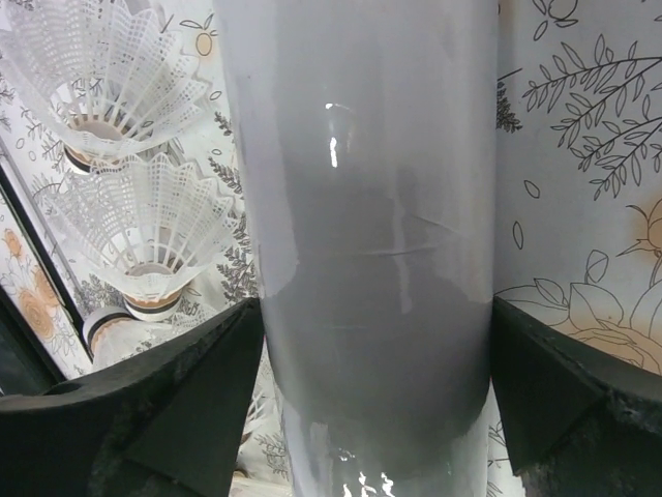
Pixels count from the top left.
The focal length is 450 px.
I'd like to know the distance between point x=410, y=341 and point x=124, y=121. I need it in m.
About 0.180 meters.
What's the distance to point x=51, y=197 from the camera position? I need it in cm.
It's roughly 27.7 centimeters from the lens.
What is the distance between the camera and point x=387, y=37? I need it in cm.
That's 9.1 centimeters.
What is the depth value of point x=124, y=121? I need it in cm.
That's 21.9 centimeters.
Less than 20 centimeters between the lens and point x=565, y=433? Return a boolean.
true
